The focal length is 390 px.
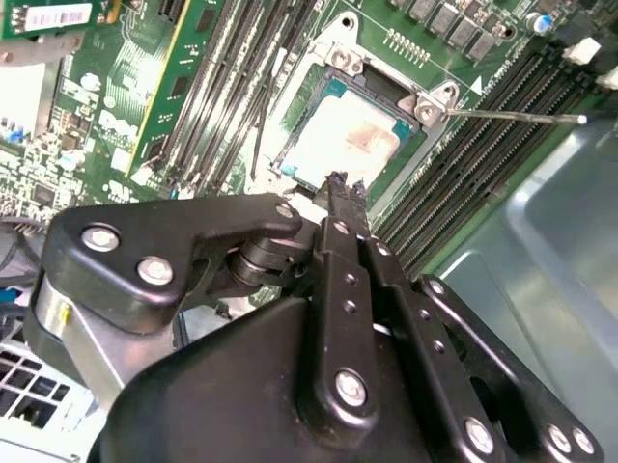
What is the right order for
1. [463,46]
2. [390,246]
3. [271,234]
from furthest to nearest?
[390,246] > [463,46] > [271,234]

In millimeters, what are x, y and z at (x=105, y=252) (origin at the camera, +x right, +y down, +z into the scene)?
(-35, 4, 67)

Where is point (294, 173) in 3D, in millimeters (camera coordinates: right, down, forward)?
(-6, -29, 195)

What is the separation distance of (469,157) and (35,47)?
0.607ft

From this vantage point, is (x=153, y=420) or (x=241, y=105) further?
(x=241, y=105)

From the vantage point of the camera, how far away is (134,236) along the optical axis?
0.074 m

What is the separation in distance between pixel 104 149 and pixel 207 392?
184mm

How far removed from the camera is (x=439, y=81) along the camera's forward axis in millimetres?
174

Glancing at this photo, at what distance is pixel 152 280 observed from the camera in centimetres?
6.7

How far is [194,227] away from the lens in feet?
0.285

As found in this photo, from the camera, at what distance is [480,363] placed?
0.102 metres

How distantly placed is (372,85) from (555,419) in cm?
14.5

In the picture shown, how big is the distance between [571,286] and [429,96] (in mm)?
100

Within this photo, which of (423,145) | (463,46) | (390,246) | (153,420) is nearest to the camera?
(153,420)

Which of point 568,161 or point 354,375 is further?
point 568,161

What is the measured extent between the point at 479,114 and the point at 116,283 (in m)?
0.146

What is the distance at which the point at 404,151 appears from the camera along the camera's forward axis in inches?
7.60

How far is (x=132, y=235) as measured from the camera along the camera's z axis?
0.074 meters

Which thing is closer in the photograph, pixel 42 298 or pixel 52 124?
pixel 42 298

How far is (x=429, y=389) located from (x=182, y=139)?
0.164 m

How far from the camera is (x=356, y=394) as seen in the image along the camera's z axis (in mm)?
61

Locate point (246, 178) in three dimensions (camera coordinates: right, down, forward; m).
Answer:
(-0.032, -0.027, 0.204)

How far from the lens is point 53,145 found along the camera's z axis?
201 mm
